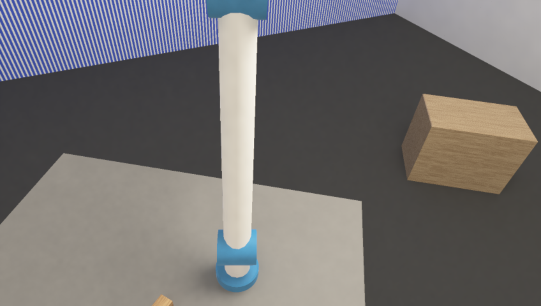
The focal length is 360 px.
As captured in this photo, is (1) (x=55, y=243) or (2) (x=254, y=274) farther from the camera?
(1) (x=55, y=243)

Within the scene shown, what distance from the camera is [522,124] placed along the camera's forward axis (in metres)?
2.02

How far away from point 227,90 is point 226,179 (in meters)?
0.19

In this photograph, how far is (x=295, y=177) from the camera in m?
2.21

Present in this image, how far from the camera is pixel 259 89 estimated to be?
2916 mm

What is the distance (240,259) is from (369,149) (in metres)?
1.80

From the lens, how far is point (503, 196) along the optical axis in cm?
219.7

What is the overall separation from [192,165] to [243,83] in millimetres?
1685

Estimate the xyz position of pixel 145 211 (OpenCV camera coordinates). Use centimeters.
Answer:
(-37.5, 17.5, 107.7)

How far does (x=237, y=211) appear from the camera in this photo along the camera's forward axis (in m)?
0.77

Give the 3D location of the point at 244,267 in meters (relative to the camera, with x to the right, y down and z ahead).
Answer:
(-0.063, 0.280, 0.881)

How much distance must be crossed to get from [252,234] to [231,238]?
5.8cm

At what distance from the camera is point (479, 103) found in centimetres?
215.4

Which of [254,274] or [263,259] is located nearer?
[254,274]

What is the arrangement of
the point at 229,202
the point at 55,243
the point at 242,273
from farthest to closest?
1. the point at 55,243
2. the point at 242,273
3. the point at 229,202

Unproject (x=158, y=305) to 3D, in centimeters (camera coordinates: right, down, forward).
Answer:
(-26.4, 36.0, 84.7)

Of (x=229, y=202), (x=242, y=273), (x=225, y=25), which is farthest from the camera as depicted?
(x=242, y=273)

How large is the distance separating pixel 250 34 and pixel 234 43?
2.9 cm

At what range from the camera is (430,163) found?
2129 millimetres

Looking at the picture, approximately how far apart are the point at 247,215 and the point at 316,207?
1.296ft

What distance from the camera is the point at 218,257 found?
823 mm

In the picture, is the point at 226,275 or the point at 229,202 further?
the point at 226,275

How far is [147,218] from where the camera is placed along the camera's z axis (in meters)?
1.06
